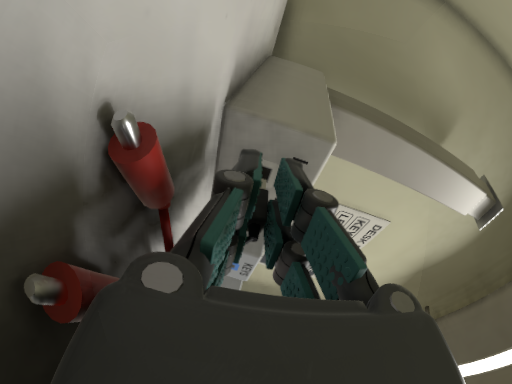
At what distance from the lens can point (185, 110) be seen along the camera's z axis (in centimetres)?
8.6

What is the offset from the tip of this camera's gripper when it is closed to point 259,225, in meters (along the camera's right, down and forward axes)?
(-0.002, 0.015, 0.012)

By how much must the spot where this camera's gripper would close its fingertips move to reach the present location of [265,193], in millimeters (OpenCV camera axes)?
(3, -5, 24)

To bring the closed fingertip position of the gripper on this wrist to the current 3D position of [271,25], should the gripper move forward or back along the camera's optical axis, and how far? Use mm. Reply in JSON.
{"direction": "forward", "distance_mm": 75}

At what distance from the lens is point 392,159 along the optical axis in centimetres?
26.1

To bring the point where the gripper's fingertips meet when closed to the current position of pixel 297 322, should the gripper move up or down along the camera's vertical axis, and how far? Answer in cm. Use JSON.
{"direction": "down", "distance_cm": 1.6}

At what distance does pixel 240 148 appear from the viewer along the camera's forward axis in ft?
0.544

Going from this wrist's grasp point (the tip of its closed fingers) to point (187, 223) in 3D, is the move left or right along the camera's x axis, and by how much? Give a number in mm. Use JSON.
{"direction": "left", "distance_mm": 54}

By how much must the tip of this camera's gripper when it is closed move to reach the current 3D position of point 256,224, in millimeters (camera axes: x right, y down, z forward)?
(-4, 14, 11)

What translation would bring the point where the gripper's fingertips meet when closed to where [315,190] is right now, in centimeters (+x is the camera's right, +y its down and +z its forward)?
(2.2, -0.7, -3.4)

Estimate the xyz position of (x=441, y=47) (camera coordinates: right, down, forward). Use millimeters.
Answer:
(319, -249, 223)

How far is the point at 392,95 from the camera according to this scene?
320mm

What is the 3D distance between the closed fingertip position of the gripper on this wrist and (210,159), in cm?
6.1

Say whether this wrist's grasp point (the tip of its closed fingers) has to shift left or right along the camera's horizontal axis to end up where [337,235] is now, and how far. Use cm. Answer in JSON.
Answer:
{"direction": "right", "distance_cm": 2.3}

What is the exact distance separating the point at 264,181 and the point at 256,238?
47mm

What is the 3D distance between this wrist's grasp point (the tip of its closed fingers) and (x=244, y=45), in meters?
0.113

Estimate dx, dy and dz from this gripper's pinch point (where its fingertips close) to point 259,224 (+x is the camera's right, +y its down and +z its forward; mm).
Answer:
(-2, 15, 12)

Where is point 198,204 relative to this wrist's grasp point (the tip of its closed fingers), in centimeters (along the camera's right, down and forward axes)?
(-5.0, 0.4, 4.3)
